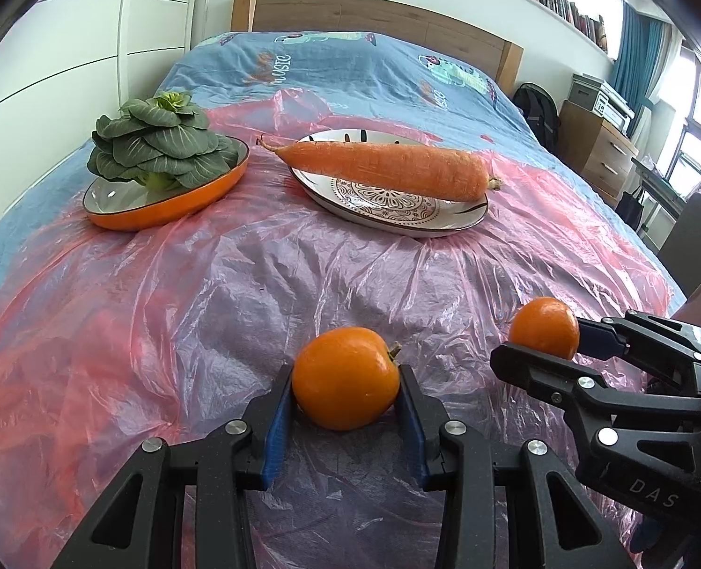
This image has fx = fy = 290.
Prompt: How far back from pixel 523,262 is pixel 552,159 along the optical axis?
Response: 56.1 centimeters

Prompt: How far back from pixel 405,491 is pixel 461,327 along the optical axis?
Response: 6.1 centimeters

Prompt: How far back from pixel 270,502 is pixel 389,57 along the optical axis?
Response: 65.2 centimeters

